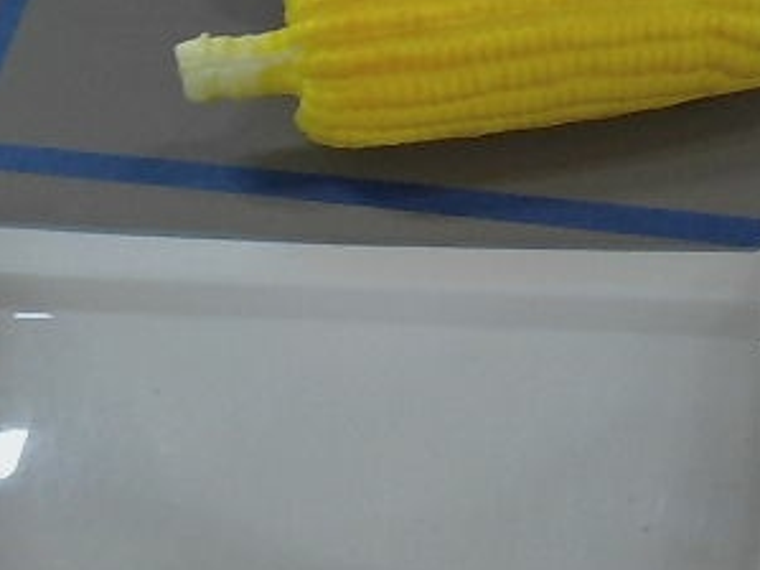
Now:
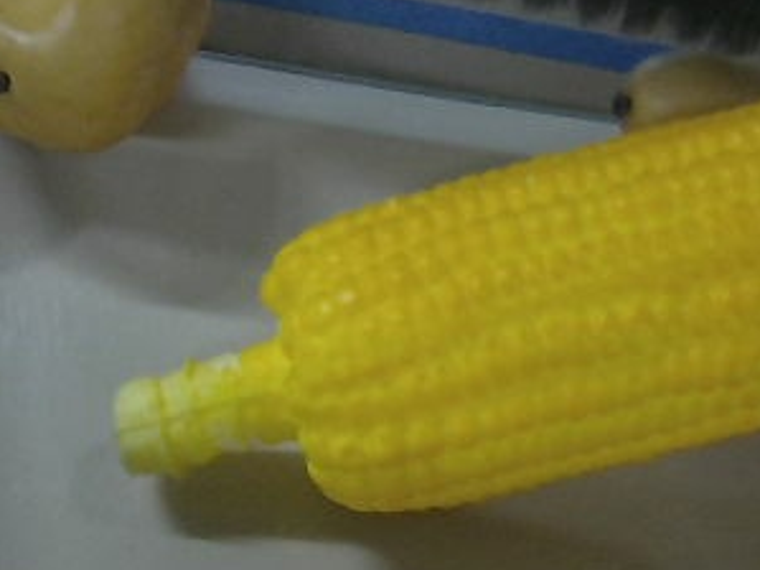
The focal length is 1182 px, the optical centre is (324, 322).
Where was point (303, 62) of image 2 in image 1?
[250, 232]
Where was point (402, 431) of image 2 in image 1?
moved
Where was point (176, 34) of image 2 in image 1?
moved
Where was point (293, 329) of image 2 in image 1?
moved
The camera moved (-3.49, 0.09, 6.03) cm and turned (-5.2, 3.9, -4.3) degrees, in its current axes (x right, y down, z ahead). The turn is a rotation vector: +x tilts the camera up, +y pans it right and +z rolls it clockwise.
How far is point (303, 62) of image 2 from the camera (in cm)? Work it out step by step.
Same point in image 1: (250, 232)
Lens distortion: small
Corrected for the turn = (250, 232) rotated by (5.2, -3.9, 4.3) degrees = (179, 114)
Disparity in x = 179 − 303 = -124 px
Pixels from centre = 179 − 324 = -145 px
Depth = (focal length × move right − pixels from centre × move ahead) / disparity = (1182 × (-3.49) − (-145) × 6.03) / (-124) = (-4125.18 − (-874.35)) / (-124) = -3250.83 / (-124) = 26.2 cm
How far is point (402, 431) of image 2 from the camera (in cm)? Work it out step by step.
Same point in image 1: it moved, so can't triangulate
Estimated depth ≈ 17.0 cm
